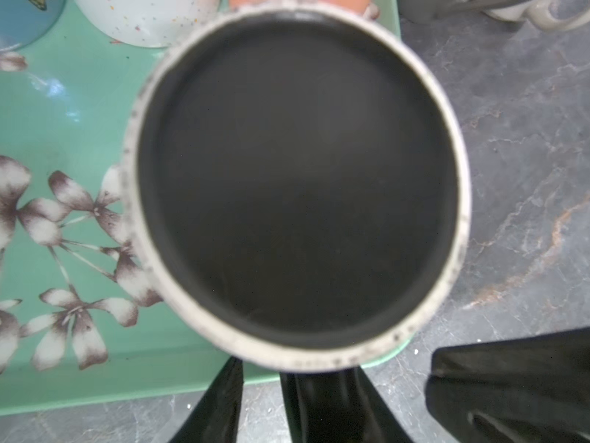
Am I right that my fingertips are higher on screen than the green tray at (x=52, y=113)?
No.
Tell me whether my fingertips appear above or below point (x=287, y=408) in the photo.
The fingertips appear above point (x=287, y=408) in the photo.
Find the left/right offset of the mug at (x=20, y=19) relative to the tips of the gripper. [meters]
Something like 0.14 meters to the left.
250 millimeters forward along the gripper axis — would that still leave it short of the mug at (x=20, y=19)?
no
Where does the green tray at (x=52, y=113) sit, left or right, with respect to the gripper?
My answer: left.
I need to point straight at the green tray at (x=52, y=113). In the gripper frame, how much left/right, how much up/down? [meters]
It's 0.13 meters to the left and 0.08 meters up.
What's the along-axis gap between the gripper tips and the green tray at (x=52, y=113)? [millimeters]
The green tray at (x=52, y=113) is 87 millimeters ahead.
